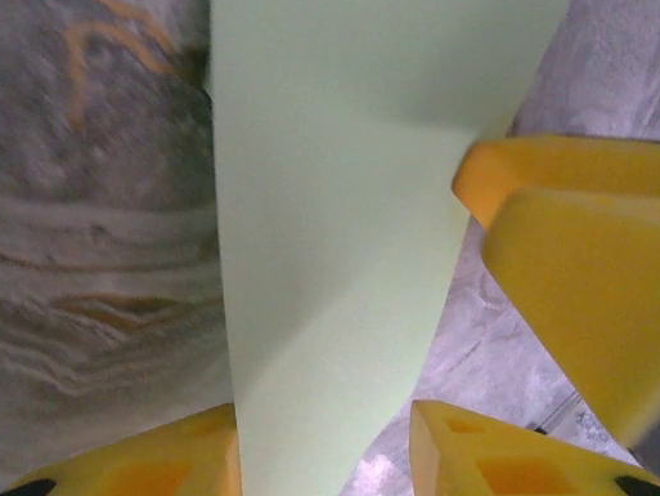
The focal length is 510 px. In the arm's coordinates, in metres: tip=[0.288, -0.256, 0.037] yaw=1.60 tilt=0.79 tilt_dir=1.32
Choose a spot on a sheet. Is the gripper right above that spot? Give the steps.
Sheet: pixel (344, 186)
Spot straight below the gripper: (254, 358)
Offset right in the picture ≈ 0.026 m
Offset up in the picture ≈ 0.032 m
Picture right, in the arm's axes = (cos(yaw), sin(yaw)) = (cos(1.60), sin(1.60)) = (-0.029, 1.000)
Picture up, in the arm's axes = (-sin(yaw), cos(yaw)) = (-1.000, -0.029)
Move = offset right × picture right + offset up × picture up = 0.026 × (-0.029, 1.000) + 0.032 × (-1.000, -0.029) = (-0.033, 0.025) m
New position = tip + move = (0.288, -0.256) + (-0.033, 0.025) = (0.255, -0.231) m
Length of the move = √((-0.033)² + 0.025²) = 0.041 m
Lined up (within 0.02 m)? 0.041 ≥ 0.02, so no
